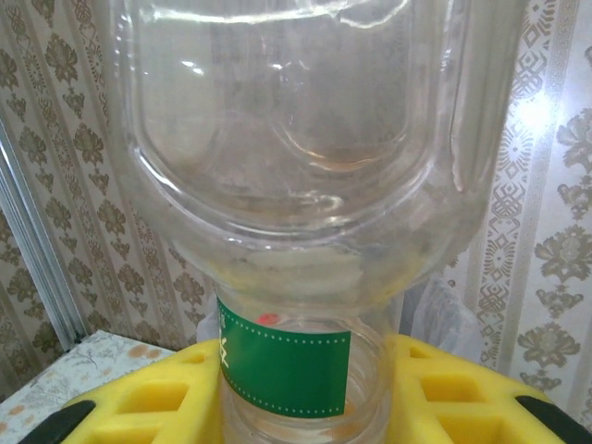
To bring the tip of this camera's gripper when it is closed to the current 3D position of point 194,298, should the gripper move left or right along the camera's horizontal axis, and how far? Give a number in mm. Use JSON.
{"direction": "left", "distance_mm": 195}

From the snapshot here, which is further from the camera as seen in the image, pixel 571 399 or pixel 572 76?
pixel 571 399

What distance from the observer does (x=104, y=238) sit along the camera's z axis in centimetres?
69.6

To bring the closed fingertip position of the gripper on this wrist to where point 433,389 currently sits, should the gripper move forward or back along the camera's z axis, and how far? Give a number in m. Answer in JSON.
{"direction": "back", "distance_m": 0.022}

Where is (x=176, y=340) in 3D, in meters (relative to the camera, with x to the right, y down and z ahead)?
(-0.253, 0.246, 0.743)

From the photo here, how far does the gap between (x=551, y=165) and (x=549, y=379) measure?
0.980ft

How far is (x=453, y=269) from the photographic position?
0.468 meters

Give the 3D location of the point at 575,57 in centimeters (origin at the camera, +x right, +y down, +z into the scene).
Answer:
(26.4, -15.6, 34.1)

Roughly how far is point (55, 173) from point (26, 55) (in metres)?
0.202

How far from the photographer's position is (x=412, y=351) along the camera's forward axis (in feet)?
0.271

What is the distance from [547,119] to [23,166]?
2.813 feet

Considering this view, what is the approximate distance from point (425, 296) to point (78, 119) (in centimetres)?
60.4

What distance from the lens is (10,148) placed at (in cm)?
67.8

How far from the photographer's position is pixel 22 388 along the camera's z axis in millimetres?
684

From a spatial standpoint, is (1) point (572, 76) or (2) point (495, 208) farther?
(2) point (495, 208)

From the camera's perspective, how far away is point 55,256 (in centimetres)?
77.4

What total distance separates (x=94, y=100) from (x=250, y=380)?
632mm

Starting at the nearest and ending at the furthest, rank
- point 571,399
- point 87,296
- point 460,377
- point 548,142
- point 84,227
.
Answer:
point 460,377
point 548,142
point 571,399
point 84,227
point 87,296

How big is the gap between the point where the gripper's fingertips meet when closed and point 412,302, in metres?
0.381

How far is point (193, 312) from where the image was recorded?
68.7 cm

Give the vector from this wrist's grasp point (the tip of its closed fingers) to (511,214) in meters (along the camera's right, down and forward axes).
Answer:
(0.246, -0.044, 0.324)

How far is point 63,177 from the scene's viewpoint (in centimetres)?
66.8

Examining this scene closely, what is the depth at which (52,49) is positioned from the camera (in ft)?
1.829

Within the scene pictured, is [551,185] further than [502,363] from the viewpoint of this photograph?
No

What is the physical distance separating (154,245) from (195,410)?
64.1 cm

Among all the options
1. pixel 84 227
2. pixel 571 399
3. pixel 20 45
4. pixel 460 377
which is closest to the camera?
pixel 460 377

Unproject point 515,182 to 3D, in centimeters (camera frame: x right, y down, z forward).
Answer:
(24.4, -4.4, 40.2)
